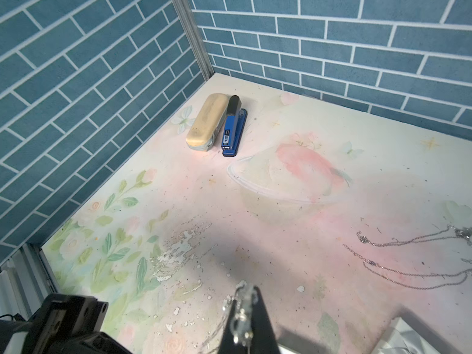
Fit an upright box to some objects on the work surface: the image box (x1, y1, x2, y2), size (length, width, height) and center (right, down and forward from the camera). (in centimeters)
- blue stapler: [222, 95, 247, 157]; [14.2, 3.6, 5.7]; [-0.5, -12.1, 53.7] cm

